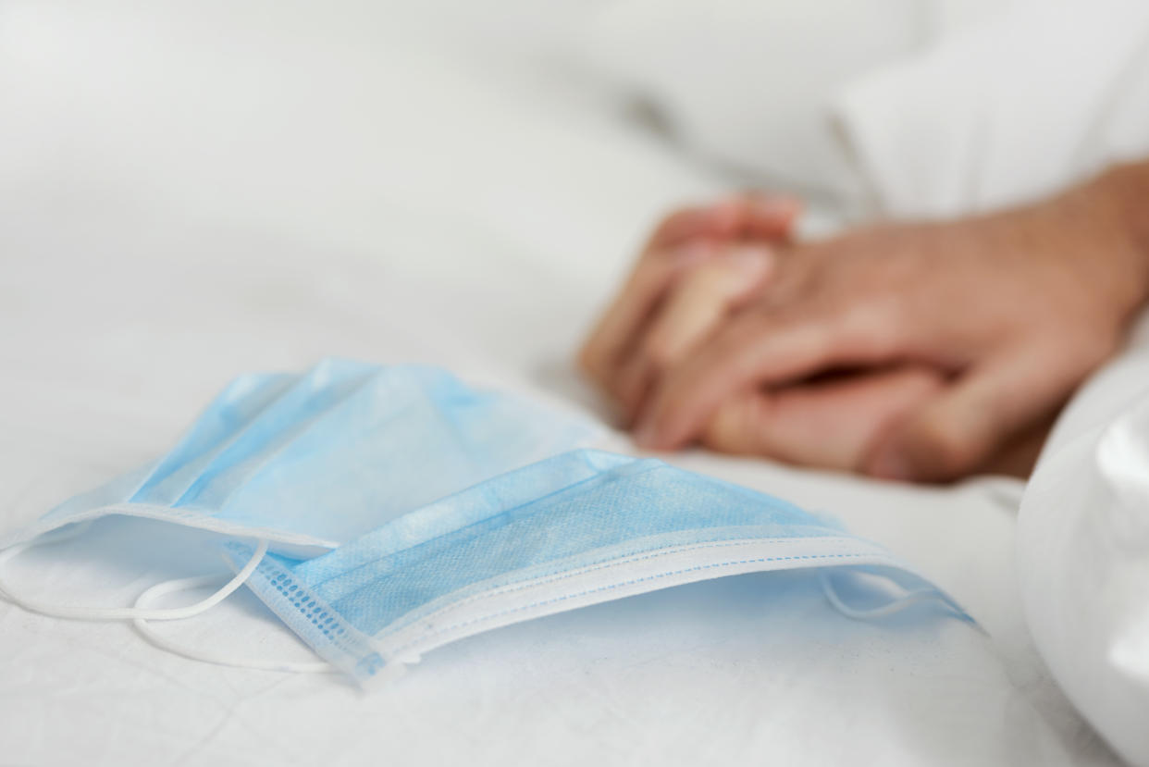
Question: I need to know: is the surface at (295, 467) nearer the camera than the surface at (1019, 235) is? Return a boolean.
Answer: True

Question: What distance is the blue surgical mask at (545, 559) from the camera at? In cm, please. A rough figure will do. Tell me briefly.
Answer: About 37 cm.

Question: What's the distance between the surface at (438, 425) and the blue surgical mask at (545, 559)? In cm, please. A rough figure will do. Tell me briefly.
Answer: Straight line: 8 cm.

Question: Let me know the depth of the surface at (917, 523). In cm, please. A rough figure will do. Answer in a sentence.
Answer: It's 45 cm away.

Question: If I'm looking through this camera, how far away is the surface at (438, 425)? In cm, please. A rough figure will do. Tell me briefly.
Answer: 43 cm from the camera.

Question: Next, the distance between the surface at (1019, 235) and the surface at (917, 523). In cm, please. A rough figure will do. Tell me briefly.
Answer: Roughly 14 cm.

